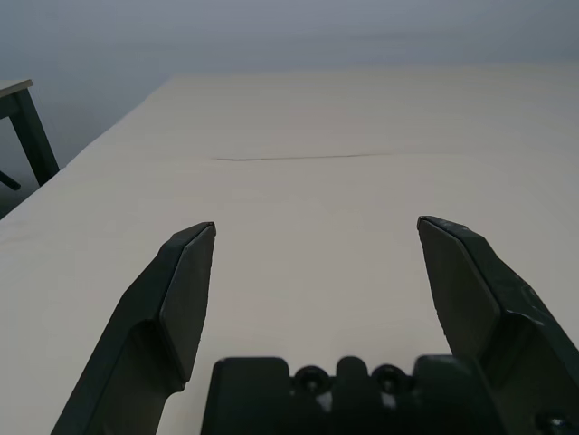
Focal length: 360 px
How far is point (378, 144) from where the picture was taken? 446 mm
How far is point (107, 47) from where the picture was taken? 895 mm
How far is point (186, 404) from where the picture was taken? 169 mm
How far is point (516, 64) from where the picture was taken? 825 mm
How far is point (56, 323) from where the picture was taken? 211 mm
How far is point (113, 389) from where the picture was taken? 66 mm
